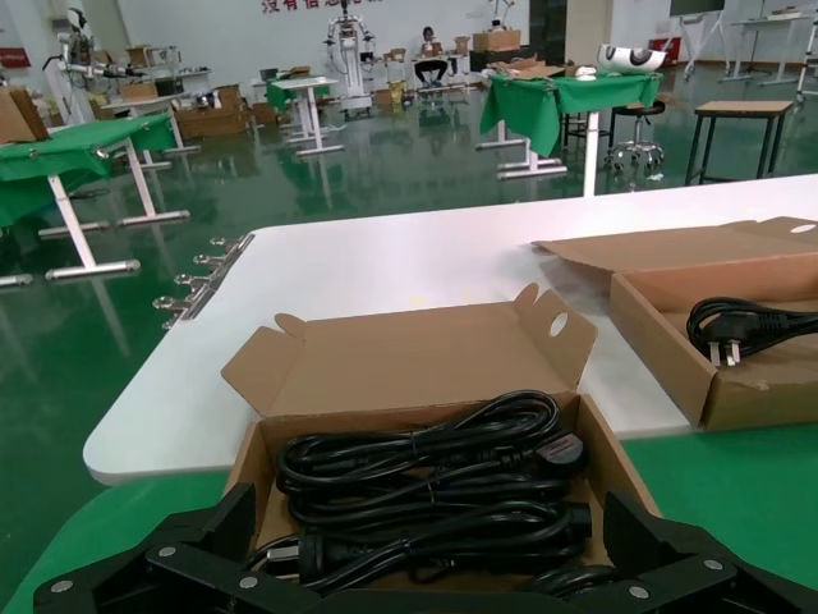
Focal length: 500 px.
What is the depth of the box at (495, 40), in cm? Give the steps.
Physical size ~ 38.9 cm
Edge pixels: (474, 41), (520, 39)
Size in the image = sqrt((520 - 474)**2 + (41 - 39)**2) = 46 px
Distance = focal length * physical size / size in the image = 500 * 38.9 / 46 = 422.8 cm
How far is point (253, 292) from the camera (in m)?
0.641
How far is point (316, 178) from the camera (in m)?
4.086
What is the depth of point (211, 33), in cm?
585.0
